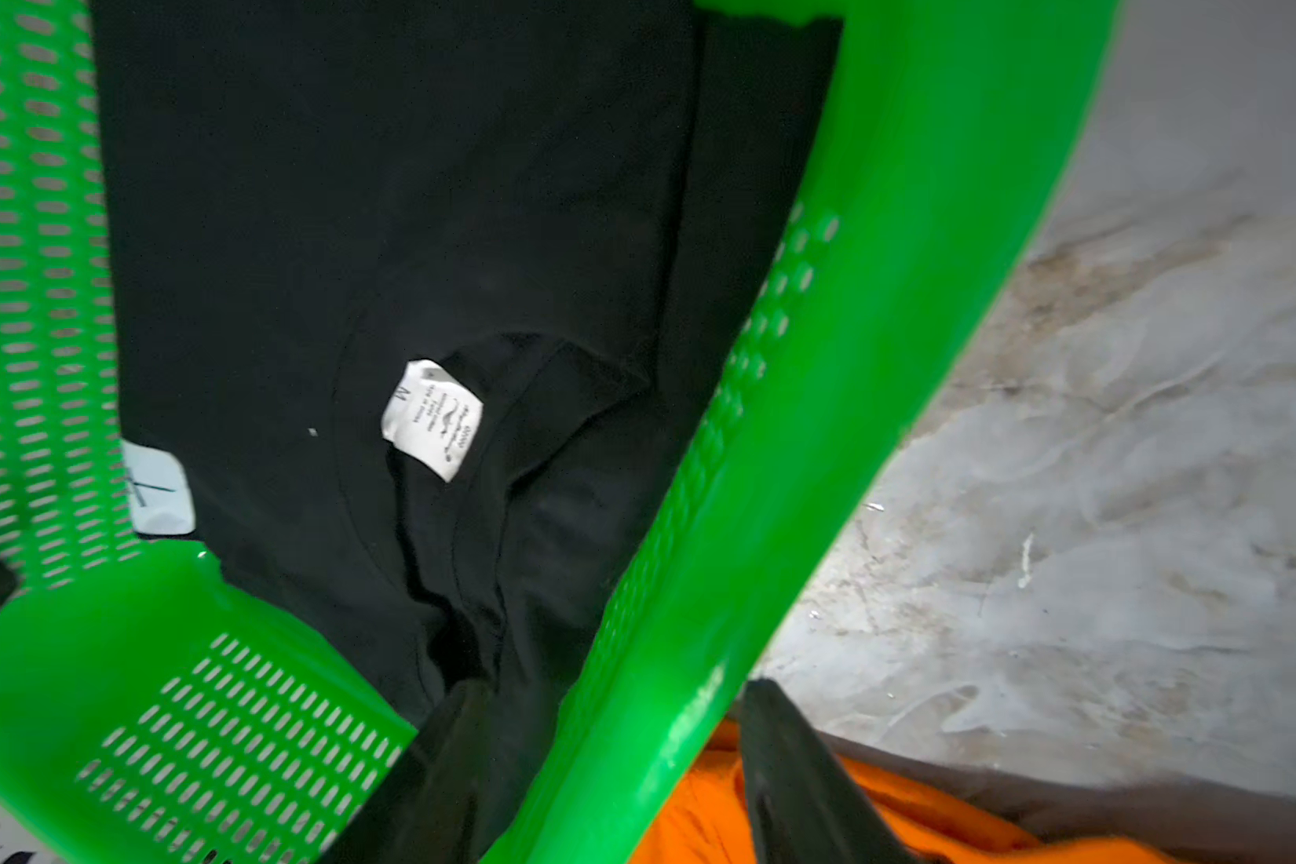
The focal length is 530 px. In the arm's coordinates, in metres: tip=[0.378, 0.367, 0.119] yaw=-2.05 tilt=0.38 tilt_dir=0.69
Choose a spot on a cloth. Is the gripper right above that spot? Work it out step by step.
Cloth: pixel (699, 843)
Going straight down, the gripper lands at: (696, 532)
Error right in the picture ≈ 0.004 m
Error up in the picture ≈ -0.144 m
Picture right, in the arm's axes = (cos(yaw), sin(yaw)) = (cos(-2.05), sin(-2.05)) = (-0.461, -0.887)
Picture up, in the arm's axes = (-sin(yaw), cos(yaw)) = (0.887, -0.461)
Move = error right · picture right + error up · picture up = 0.004 · (-0.461, -0.887) + (-0.144) · (0.887, -0.461) = (-0.130, 0.063) m
Goal = tip + move = (0.378, 0.367) + (-0.130, 0.063) = (0.248, 0.430) m
Length of the move = √((-0.130)² + 0.063²) = 0.144 m
Lined up (within 0.02 m)? 0.144 ≥ 0.02, so no
